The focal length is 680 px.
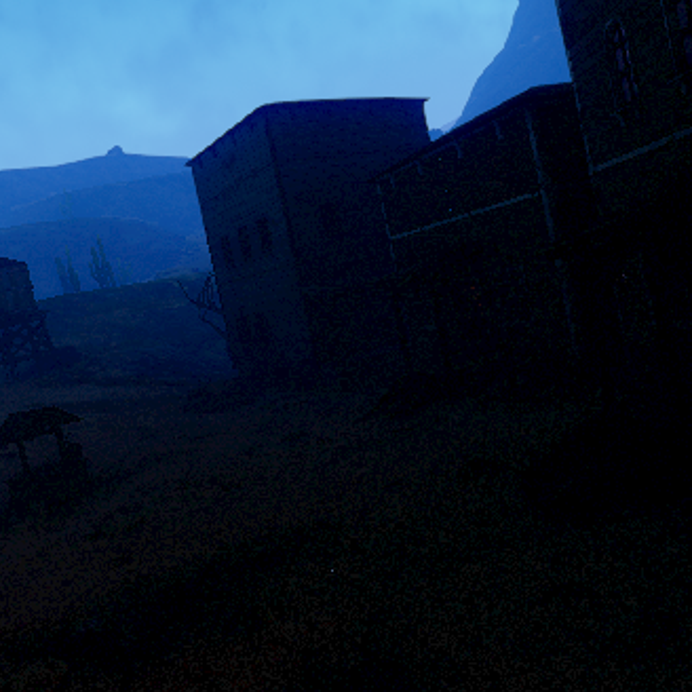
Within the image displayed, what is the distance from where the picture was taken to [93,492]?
665 inches

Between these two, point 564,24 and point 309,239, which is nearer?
point 564,24

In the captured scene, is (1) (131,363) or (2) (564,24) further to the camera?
(1) (131,363)

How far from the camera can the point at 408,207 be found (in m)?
21.6

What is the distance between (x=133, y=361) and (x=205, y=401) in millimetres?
15711

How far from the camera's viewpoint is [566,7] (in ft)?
44.1

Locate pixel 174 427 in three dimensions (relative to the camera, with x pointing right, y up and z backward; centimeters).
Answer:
(-637, -292, -2474)

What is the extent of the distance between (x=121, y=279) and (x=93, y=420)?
49.3 m

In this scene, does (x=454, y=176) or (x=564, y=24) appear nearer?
(x=564, y=24)

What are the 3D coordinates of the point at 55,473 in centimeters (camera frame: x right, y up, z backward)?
(-711, -307, -1634)

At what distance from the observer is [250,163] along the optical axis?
89.2ft

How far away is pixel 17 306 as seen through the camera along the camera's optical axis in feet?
117

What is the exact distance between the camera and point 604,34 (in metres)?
12.2

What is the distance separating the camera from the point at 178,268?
241 feet

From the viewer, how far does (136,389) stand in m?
33.1

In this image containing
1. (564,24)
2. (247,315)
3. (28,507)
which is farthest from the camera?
(247,315)

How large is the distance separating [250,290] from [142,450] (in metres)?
10.3

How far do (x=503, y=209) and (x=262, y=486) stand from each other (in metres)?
9.16

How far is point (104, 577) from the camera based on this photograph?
1094cm

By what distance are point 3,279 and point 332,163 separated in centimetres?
2025

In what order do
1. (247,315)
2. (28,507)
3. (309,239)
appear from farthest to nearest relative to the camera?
(247,315)
(309,239)
(28,507)

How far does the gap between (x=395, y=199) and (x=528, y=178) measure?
21.7 feet

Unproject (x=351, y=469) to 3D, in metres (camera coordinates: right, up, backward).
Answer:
(0.07, -2.52, -14.24)
